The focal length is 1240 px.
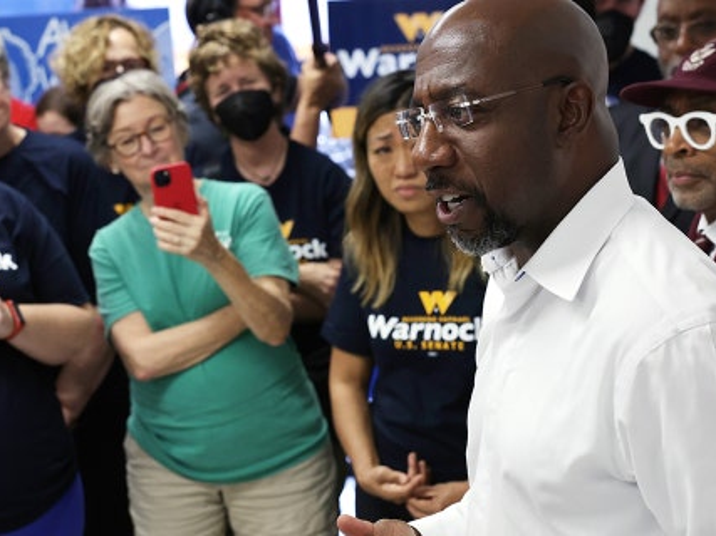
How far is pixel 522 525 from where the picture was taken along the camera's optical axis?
1422 millimetres

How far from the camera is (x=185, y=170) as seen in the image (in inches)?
115

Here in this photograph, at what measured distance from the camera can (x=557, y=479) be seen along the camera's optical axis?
4.37 ft

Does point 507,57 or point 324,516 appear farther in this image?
point 324,516

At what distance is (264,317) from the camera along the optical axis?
2.93 meters

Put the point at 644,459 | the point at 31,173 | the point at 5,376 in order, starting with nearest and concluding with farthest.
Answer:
the point at 644,459 < the point at 5,376 < the point at 31,173

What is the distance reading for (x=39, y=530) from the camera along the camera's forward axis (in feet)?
9.24

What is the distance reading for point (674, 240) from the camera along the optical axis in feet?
4.45

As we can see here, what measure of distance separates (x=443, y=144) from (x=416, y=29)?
239cm

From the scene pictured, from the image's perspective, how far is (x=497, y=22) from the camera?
4.56ft

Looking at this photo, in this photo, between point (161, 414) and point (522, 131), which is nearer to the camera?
point (522, 131)

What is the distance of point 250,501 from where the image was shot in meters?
3.06

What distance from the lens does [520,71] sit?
4.51 ft

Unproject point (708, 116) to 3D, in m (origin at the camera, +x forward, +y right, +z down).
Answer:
(2.22, 0.62, -0.27)

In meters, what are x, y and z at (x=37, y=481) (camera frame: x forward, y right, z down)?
(2.81, -0.73, 0.49)

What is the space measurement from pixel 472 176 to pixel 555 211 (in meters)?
0.11

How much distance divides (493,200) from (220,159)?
2.32m

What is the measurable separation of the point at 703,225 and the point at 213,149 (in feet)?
5.80

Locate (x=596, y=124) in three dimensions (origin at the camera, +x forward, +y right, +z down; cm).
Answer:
(141, 27, -16)

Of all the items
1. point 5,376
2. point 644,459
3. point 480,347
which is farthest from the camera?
point 5,376

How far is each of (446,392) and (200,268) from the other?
2.28 feet

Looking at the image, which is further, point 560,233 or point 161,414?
point 161,414

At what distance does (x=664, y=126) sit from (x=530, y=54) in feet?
3.70
